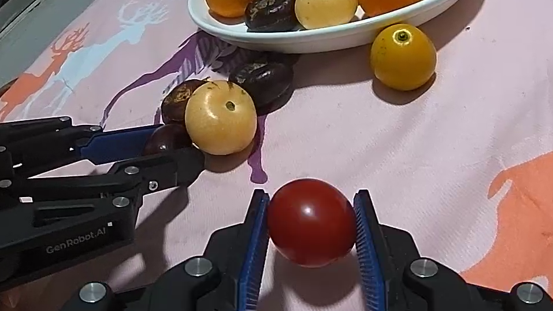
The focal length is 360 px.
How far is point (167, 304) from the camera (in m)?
0.06
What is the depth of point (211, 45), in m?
0.29
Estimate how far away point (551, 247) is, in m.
0.11
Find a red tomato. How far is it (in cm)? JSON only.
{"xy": [310, 221], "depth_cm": 10.4}
